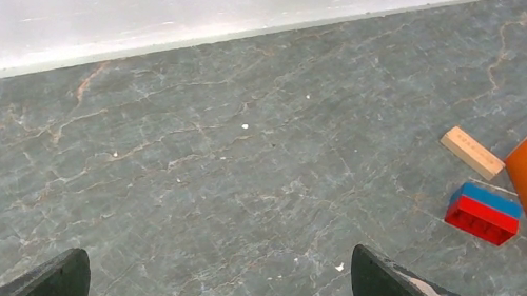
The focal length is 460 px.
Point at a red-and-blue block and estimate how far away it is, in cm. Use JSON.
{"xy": [485, 215], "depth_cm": 48.0}
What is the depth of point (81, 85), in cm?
56.9
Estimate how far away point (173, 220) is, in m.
0.485
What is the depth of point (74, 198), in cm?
48.9
